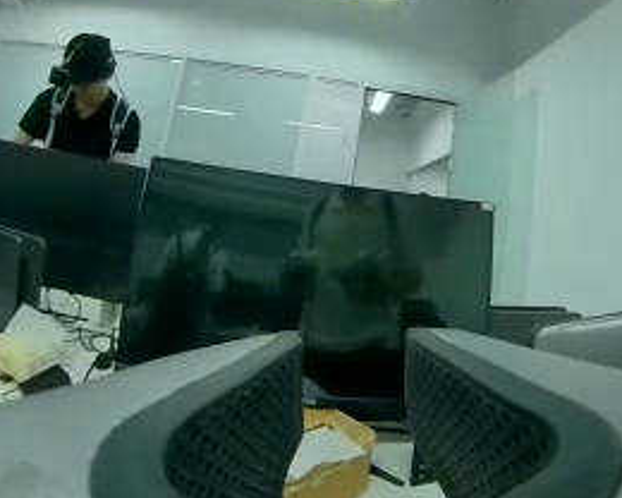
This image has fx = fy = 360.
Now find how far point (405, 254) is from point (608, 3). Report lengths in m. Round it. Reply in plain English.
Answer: The distance from point (608, 3) to point (405, 254) is 2.25m.
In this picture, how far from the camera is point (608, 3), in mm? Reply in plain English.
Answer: Seen from the camera, point (608, 3) lies at a depth of 1373mm.
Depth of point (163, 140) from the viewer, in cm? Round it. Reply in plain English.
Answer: The distance from the camera to point (163, 140) is 297cm.
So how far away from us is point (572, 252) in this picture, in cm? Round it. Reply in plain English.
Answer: The depth of point (572, 252) is 176cm.
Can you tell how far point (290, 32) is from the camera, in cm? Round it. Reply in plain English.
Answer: The range from the camera to point (290, 32) is 281cm.
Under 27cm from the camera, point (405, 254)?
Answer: No.
